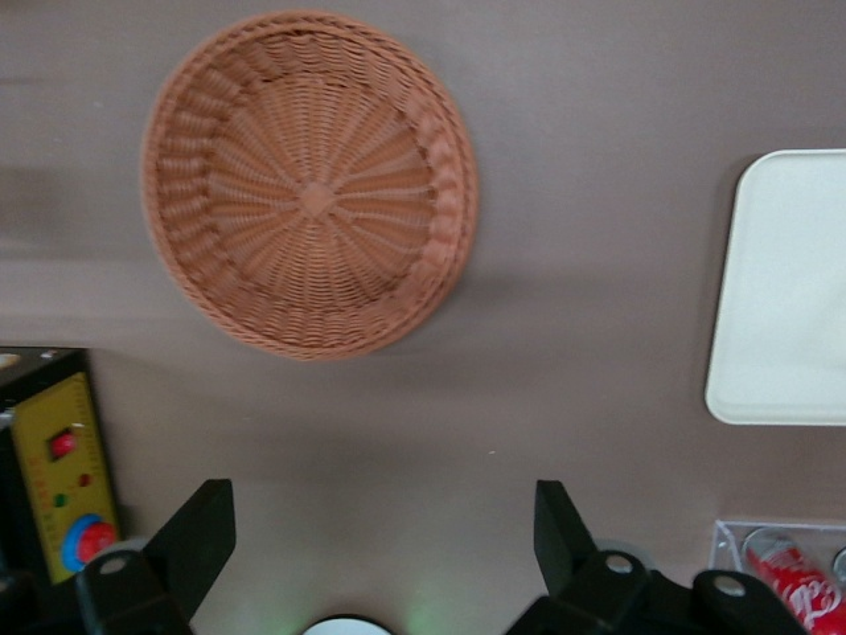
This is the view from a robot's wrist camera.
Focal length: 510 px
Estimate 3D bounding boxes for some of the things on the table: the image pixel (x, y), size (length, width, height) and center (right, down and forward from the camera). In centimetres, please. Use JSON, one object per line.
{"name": "round wicker basket", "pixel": [309, 184], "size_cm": [28.3, 28.1, 5.3], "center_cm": [-9.8, -11.0, 46.8]}

